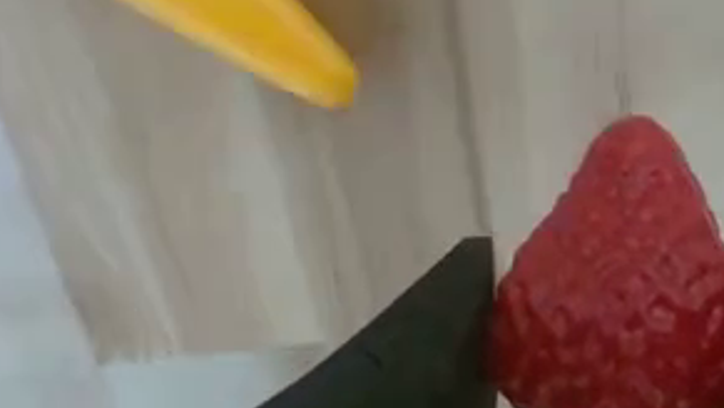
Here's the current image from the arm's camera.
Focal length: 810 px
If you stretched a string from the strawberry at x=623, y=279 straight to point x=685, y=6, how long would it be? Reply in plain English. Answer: Estimated: 0.058 meters.
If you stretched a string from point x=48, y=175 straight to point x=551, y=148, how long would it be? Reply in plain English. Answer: Estimated: 0.085 meters.
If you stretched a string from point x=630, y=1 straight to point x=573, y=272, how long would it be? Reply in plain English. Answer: Estimated: 0.056 meters.
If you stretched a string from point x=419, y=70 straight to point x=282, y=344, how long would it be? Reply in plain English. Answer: Estimated: 0.061 meters.
